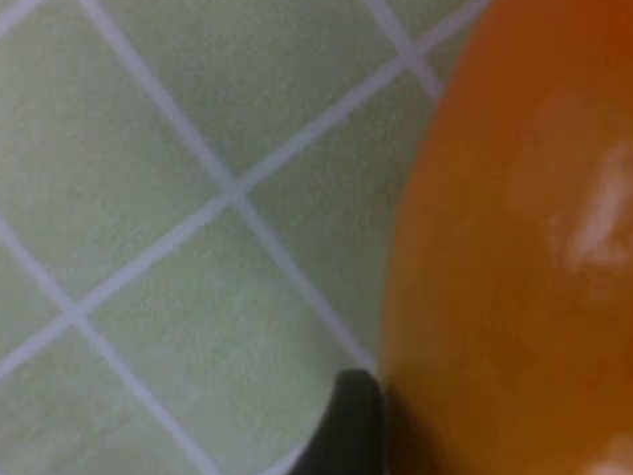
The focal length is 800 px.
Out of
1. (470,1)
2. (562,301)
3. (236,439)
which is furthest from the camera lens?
(236,439)

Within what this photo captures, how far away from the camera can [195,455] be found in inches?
6.48

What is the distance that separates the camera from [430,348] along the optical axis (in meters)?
0.099

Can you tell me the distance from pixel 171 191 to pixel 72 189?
2.0 cm

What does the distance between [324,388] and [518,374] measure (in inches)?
2.84

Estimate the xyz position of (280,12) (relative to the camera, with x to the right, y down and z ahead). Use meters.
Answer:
(-0.006, -0.040, 0.147)

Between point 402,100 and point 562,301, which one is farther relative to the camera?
point 402,100

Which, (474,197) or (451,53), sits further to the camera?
(451,53)

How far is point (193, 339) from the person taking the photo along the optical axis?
16.0 centimetres

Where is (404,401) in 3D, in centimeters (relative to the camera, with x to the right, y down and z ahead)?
(1.1, 2.1, 10.4)

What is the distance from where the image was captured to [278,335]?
157 millimetres

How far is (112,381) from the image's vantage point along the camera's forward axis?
0.164 meters

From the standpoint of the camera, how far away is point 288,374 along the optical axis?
0.158 meters

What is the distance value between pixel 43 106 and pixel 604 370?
0.114 m

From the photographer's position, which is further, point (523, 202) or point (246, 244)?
point (246, 244)

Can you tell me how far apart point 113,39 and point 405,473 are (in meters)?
0.095

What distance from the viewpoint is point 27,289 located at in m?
0.162

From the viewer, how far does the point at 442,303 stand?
9.8 cm

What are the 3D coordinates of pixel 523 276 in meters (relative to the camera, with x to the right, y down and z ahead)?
(0.023, 0.004, 0.090)

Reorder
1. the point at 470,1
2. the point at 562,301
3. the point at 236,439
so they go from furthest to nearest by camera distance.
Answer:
the point at 236,439 > the point at 470,1 > the point at 562,301

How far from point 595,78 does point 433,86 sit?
0.057m

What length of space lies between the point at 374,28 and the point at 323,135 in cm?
2.1

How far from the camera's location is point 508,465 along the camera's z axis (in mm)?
90
